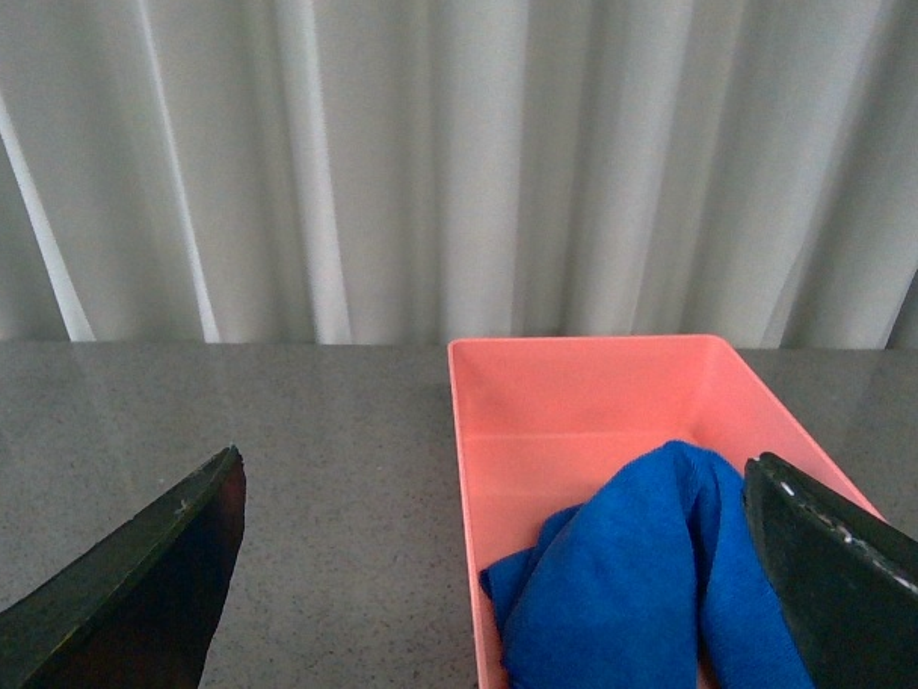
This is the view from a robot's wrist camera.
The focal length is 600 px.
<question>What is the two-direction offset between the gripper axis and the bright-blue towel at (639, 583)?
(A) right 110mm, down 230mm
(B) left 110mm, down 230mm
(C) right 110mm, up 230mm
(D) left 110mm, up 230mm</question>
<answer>A</answer>
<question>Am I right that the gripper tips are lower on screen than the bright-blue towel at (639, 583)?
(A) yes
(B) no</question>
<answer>B</answer>
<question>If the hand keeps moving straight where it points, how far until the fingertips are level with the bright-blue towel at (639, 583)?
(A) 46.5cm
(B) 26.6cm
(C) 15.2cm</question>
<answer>C</answer>
